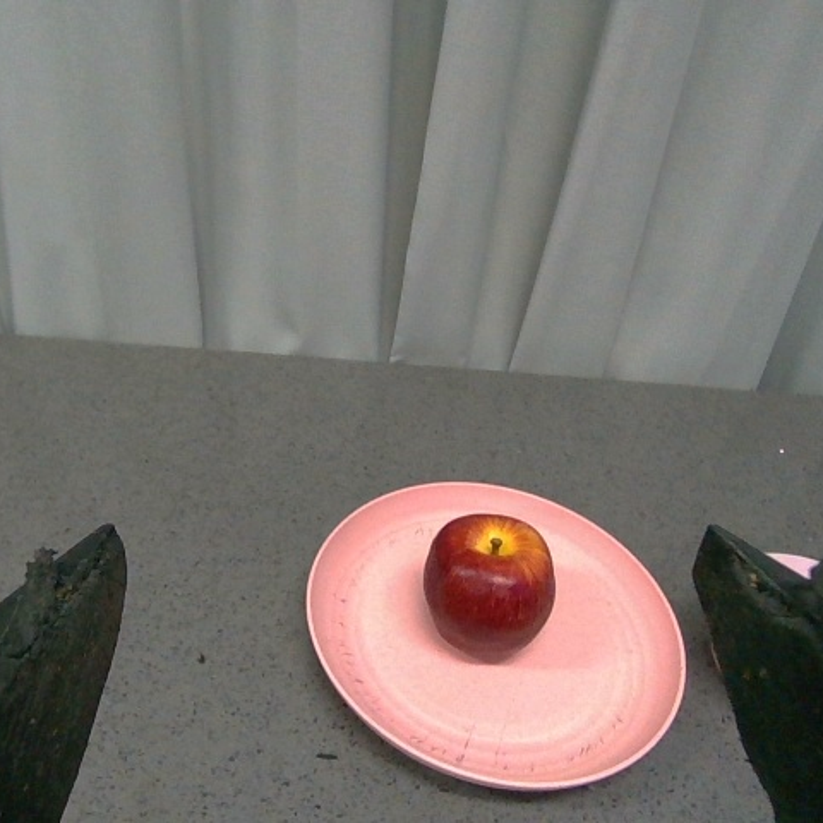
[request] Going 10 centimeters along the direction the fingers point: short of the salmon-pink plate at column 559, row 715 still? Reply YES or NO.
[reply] YES
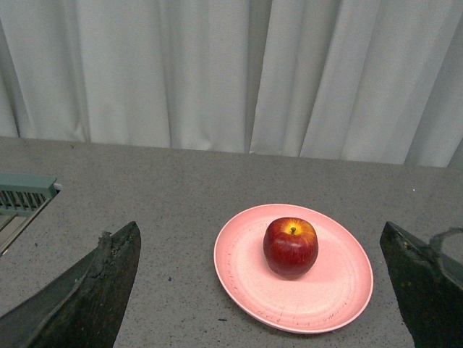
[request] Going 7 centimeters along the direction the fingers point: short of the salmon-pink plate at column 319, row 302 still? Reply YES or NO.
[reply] YES
